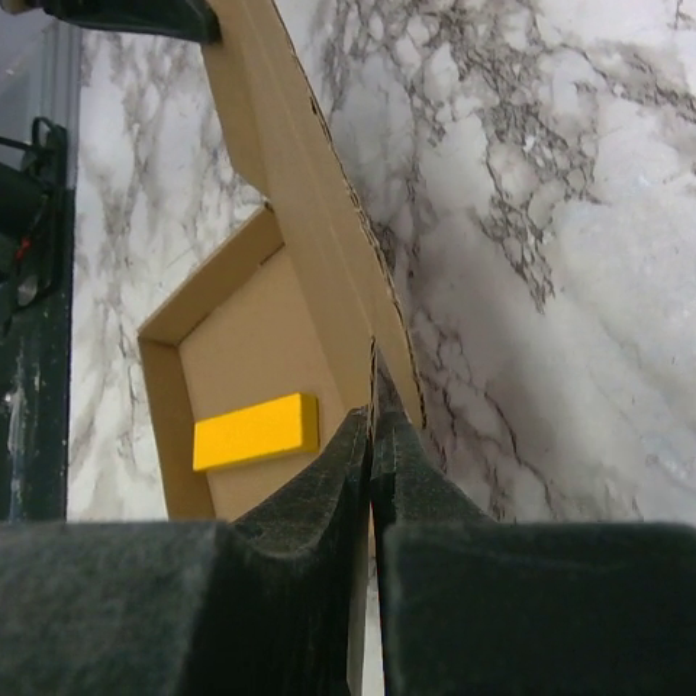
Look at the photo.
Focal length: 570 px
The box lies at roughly 33.8 centimetres from the camera.
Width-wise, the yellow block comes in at 2.8 centimetres.
